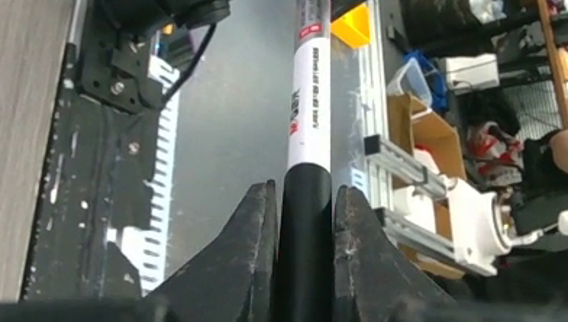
[INFO] less depth (the spot at pixel x=549, y=247 vs the spot at pixel x=261, y=300): the spot at pixel x=261, y=300
[INFO] nearer the camera, the spot at pixel x=509, y=270 or the spot at pixel x=131, y=32: the spot at pixel x=131, y=32
[INFO] the spot at pixel x=178, y=195 distance to camera: 0.603 m
